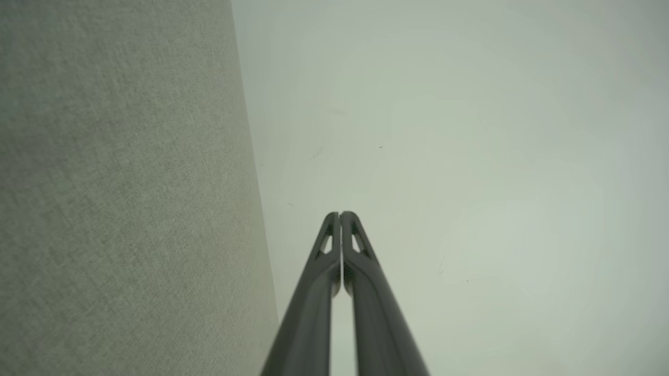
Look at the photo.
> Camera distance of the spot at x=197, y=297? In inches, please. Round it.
about 9 inches
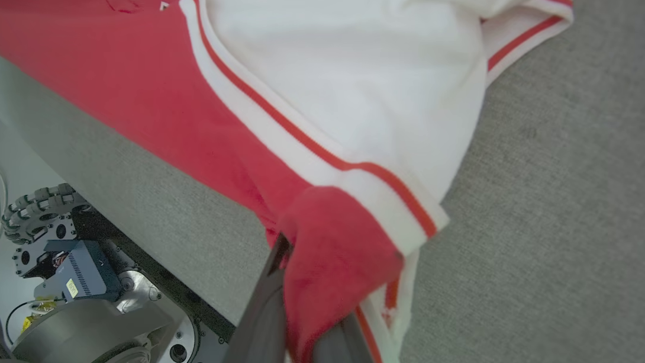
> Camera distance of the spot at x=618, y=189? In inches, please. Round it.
about 5 inches
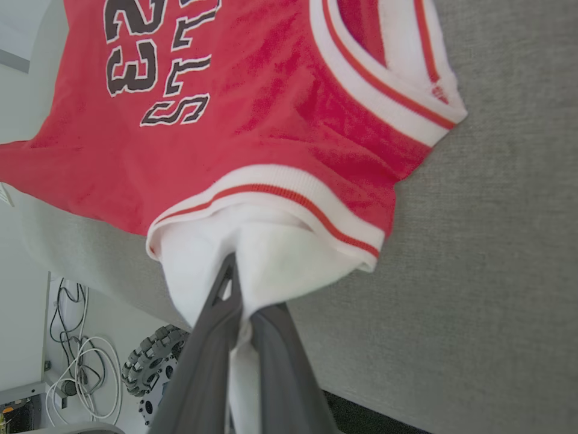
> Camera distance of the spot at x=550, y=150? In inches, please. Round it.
about 5 inches
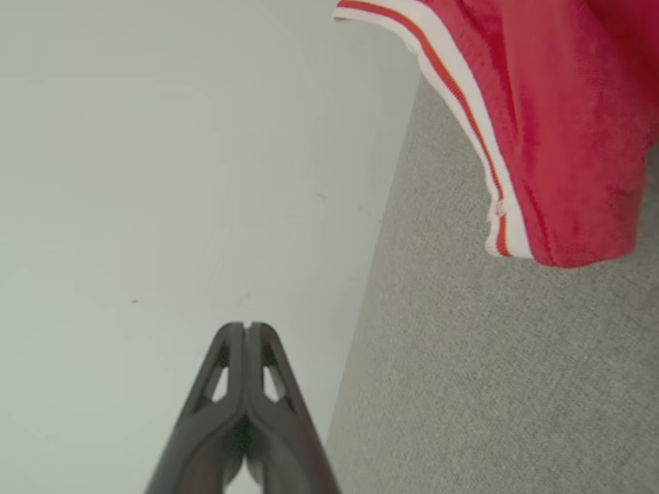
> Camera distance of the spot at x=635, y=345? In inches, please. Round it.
about 7 inches
